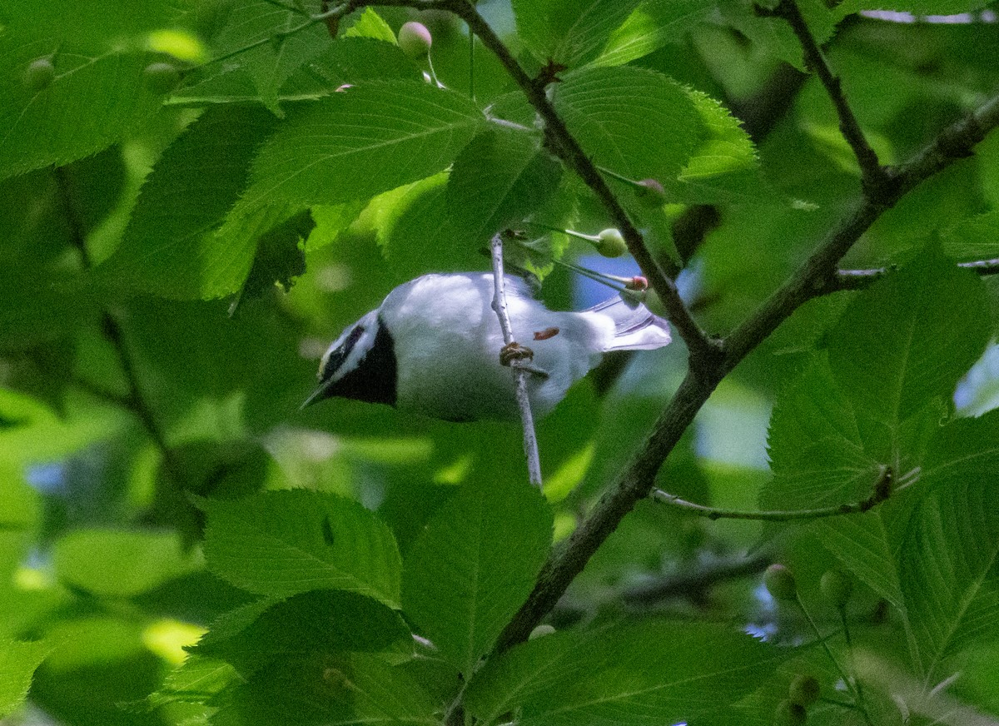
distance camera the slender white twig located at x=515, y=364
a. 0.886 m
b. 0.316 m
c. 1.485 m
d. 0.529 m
d.

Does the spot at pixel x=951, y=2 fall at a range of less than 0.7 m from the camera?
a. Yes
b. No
a.

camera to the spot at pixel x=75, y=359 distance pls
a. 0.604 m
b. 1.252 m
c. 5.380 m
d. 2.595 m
a.

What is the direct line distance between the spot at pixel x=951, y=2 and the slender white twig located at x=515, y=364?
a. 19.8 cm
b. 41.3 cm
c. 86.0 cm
a.

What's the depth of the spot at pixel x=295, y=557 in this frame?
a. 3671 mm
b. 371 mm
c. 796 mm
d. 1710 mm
b.

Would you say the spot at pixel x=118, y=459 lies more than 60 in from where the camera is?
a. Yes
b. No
b.

